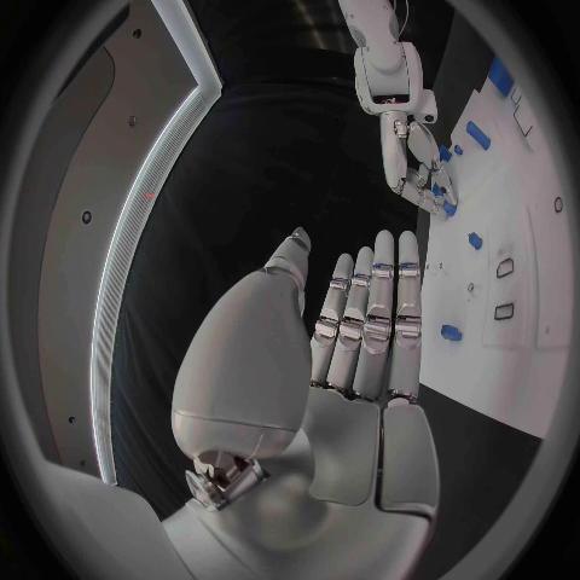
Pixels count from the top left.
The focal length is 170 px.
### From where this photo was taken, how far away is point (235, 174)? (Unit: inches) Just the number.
30.3

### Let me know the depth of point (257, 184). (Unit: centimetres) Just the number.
73.0

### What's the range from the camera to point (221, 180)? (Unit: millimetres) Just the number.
782

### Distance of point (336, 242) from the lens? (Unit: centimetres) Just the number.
63.8

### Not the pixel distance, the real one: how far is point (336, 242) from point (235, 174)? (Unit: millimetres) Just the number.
608

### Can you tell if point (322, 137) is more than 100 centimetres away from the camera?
no

